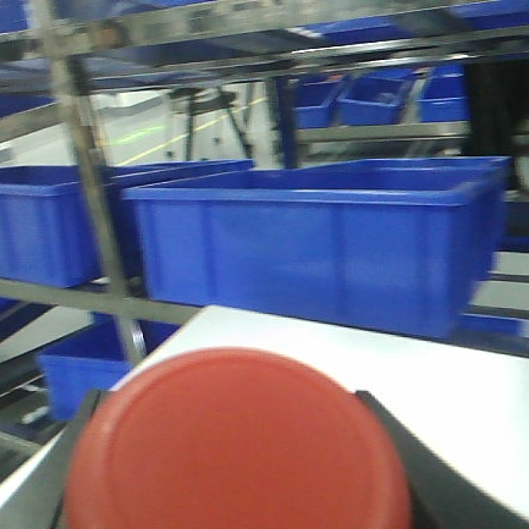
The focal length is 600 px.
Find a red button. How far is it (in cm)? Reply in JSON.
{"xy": [231, 469], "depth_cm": 7.8}
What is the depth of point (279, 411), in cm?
8.6
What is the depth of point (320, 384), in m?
0.093
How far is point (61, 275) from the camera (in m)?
1.006
